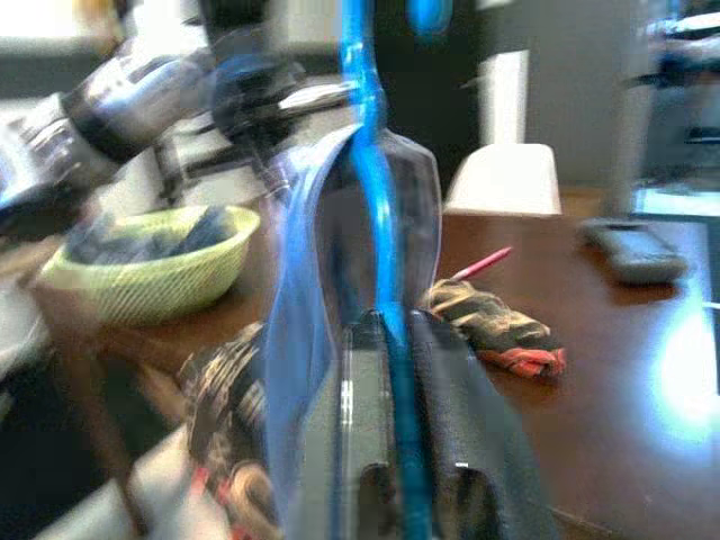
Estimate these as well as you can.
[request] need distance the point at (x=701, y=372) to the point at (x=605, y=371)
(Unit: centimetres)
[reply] approx 8.2 centimetres
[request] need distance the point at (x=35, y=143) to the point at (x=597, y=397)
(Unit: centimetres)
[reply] approx 50.0 centimetres
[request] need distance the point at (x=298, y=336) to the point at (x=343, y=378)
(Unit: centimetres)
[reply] approx 6.8 centimetres
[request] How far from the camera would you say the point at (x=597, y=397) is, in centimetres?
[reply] About 41.1 centimetres from the camera.
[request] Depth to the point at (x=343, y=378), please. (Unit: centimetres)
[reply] Around 7.7 centimetres.
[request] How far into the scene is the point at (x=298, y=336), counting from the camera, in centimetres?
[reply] 14.3 centimetres or so.
